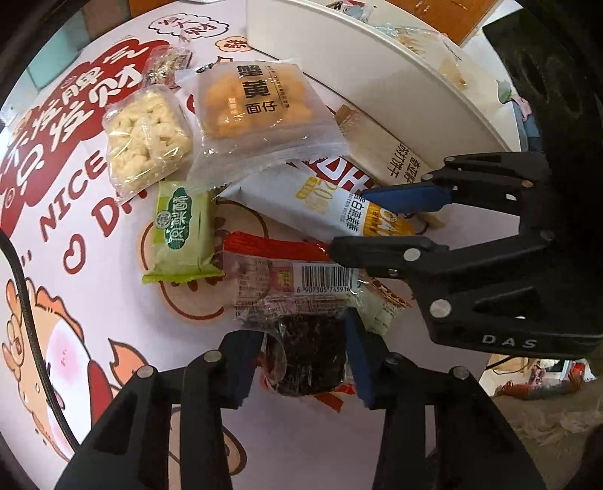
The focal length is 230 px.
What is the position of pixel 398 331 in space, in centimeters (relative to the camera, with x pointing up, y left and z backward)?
(-5.3, -6.9, -14.7)

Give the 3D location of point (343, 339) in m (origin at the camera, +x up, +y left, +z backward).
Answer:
(-0.041, -0.021, -0.106)

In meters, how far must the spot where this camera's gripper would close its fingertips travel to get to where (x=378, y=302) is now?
0.048

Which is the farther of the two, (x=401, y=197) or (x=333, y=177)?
(x=333, y=177)

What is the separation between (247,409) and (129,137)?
19.4 cm

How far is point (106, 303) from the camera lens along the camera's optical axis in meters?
0.111

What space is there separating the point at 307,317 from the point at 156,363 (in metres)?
0.100

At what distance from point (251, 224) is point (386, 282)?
3.86 inches

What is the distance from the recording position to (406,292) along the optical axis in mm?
154

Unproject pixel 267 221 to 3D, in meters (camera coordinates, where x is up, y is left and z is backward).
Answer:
(0.022, 0.021, -0.145)

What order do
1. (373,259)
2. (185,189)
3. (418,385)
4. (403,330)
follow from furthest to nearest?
(403,330) > (185,189) > (373,259) > (418,385)

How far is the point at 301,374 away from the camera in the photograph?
95mm

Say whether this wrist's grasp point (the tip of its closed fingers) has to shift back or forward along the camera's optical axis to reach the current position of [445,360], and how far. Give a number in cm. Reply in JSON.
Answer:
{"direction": "forward", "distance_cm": 2.0}

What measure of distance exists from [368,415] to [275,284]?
11.6 centimetres

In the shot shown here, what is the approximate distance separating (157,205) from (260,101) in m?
0.089

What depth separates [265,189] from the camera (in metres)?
0.124

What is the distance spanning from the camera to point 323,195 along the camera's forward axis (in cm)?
12.9

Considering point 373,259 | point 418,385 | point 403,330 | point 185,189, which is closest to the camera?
point 418,385

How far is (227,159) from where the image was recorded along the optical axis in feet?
0.386

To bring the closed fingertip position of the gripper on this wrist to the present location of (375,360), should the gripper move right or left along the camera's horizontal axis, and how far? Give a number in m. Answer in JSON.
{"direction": "right", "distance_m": 0.029}

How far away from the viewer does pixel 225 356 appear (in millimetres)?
79

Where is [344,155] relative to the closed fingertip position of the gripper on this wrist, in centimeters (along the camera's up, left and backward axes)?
(10.9, -3.3, -2.7)

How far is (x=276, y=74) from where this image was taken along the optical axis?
0.411 ft

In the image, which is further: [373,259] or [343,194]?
[343,194]

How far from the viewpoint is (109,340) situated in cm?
10.6

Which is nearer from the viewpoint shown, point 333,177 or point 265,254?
point 265,254

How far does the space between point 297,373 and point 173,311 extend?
0.082m
